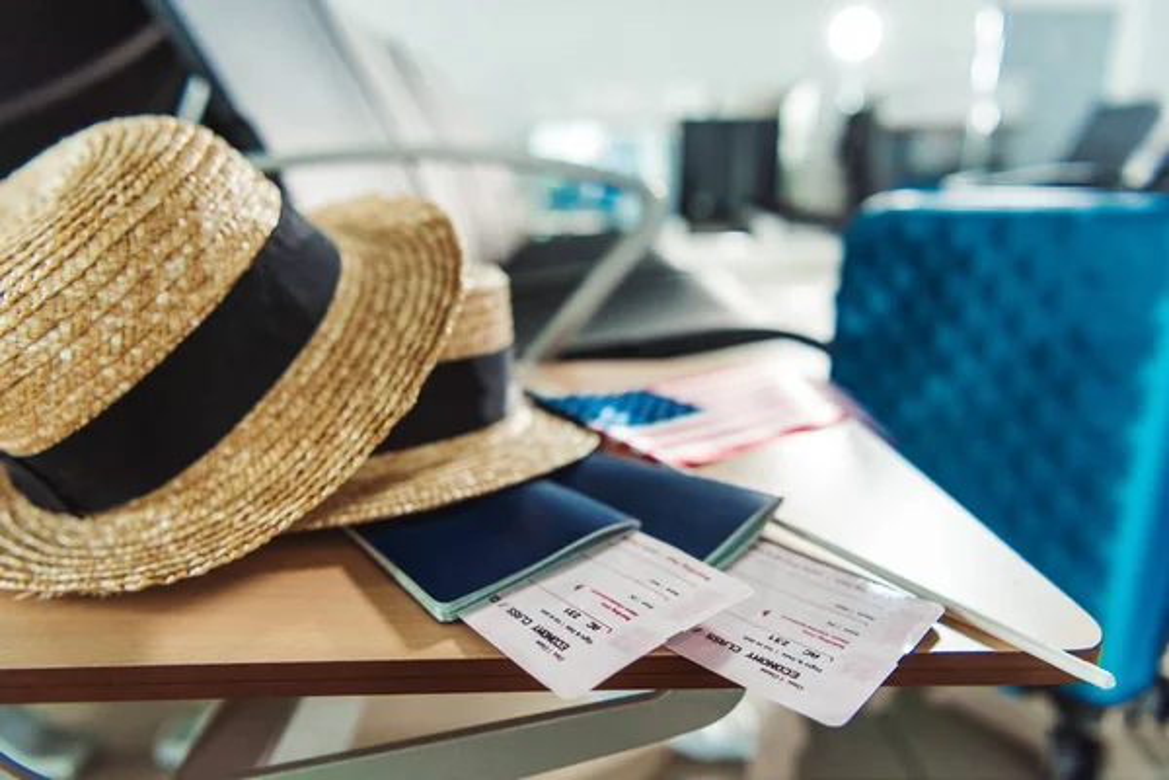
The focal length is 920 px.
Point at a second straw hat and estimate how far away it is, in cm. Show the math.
Location: (458, 420)
Opposite edges: (392, 517), (509, 291)
Apparent span = sqrt((509 - 392)^2 + (517 - 291)^2) = 254 px
Physical span ≈ 11.8 cm
Depth = focal length * physical span / apparent span = 920 * 11.8 / 254 = 42.7 cm
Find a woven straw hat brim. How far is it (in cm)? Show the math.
Location: (456, 470)
Opposite edges: (293, 529), (597, 435)
Apparent span = sqrt((597 - 293)^2 + (529 - 435)^2) = 318 px
Physical span ≈ 14.1 cm
Depth = focal length * physical span / apparent span = 920 * 14.1 / 318 = 40.8 cm
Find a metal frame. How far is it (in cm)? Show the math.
Location: (527, 164)
Opposite edges: (250, 156), (636, 266)
Apparent span = sqrt((636 - 250)^2 + (266 - 156)^2) = 401 px
Physical span ≈ 28.5 cm
Depth = focal length * physical span / apparent span = 920 * 28.5 / 401 = 65.4 cm
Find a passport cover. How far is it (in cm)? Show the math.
Location: (488, 543)
Opposite edges: (382, 566), (628, 515)
Apparent span = sqrt((628 - 382)^2 + (566 - 515)^2) = 251 px
Physical span ≈ 9.8 cm
Depth = focal length * physical span / apparent span = 920 * 9.8 / 251 = 35.9 cm
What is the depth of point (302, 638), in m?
0.322
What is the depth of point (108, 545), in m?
0.361
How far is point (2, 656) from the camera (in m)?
0.317
